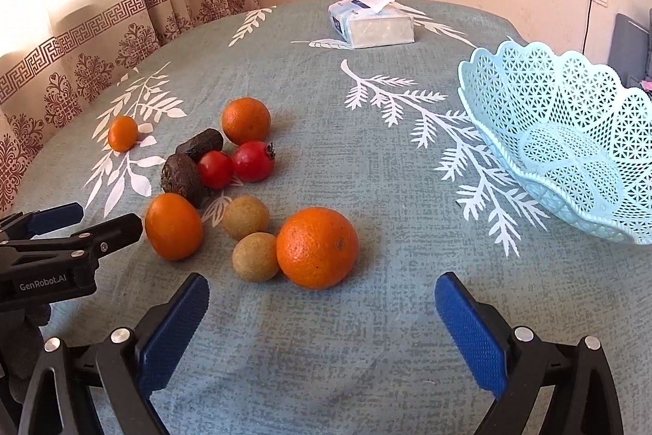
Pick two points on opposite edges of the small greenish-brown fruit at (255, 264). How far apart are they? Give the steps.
Real size ≈ 2.5 cm
Edge pixels: (252, 233), (257, 282)
Apparent size = √((257 - 252)² + (282 - 233)²) = 49 px
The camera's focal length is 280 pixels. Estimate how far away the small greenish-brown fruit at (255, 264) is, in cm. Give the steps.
Depth = focal length × real size / apparent size = 280 × 2.5 / 49 = 14.3 cm
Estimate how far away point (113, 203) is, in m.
0.21
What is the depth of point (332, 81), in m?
0.28
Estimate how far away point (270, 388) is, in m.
0.10
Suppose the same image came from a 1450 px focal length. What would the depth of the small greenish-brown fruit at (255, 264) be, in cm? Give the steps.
Depth = focal length × real size / apparent size = 1450 × 2.5 / 49 = 74.0 cm
